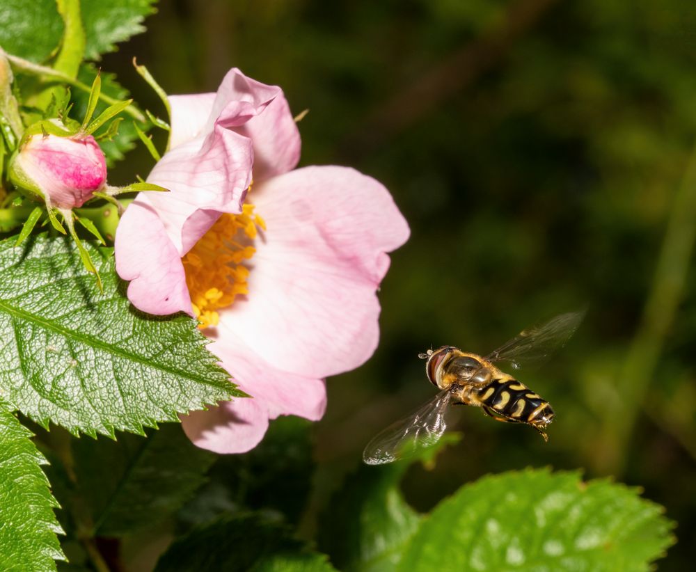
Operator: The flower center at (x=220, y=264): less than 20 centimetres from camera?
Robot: Yes
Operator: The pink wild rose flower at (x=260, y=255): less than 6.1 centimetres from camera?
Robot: No
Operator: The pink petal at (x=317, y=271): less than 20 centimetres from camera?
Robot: Yes
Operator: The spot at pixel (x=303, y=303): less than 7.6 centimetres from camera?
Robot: No
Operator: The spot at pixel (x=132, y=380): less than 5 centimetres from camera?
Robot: No
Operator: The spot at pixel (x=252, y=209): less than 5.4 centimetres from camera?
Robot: No
